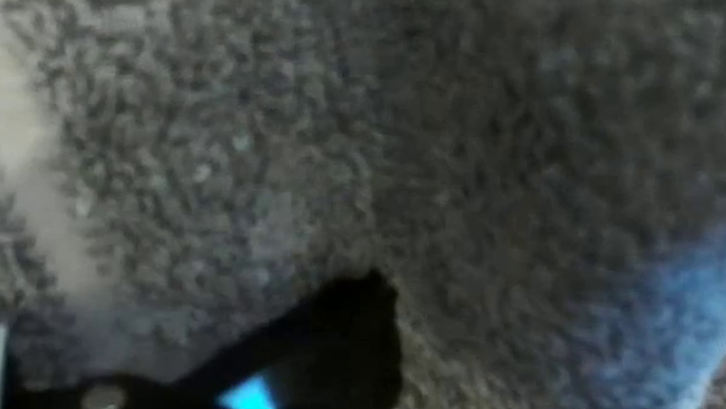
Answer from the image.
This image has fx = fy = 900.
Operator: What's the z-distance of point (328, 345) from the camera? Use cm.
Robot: Its depth is about 12.2 centimetres.
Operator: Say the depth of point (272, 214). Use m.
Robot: I'd estimate 0.134 metres.
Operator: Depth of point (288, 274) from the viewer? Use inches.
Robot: Depth: 5.0 inches.
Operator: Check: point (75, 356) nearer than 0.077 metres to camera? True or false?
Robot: False.
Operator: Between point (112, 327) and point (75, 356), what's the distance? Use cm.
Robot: I'd say 3.0 centimetres.
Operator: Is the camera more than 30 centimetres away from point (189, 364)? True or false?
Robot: False.
